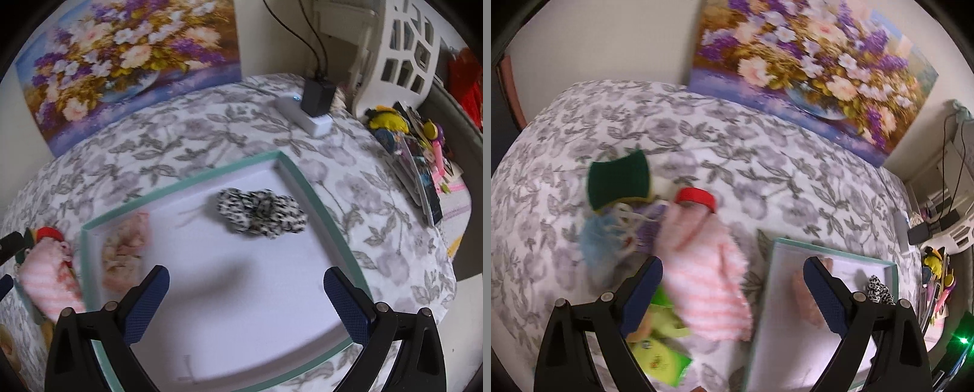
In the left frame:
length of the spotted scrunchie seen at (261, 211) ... 90 millimetres
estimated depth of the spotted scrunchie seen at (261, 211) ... 186 millimetres
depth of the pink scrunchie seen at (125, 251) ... 171 millimetres
